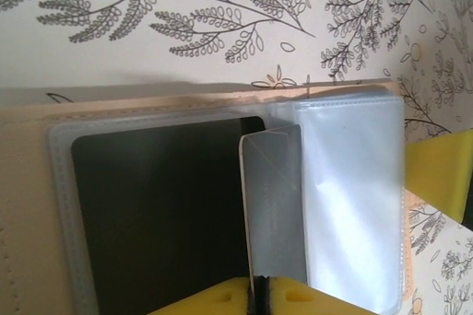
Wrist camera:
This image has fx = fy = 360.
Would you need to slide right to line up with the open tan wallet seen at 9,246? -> No
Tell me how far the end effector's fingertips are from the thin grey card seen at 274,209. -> Roughly 2.7 centimeters.
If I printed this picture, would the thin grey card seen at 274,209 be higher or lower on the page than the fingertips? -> Higher.
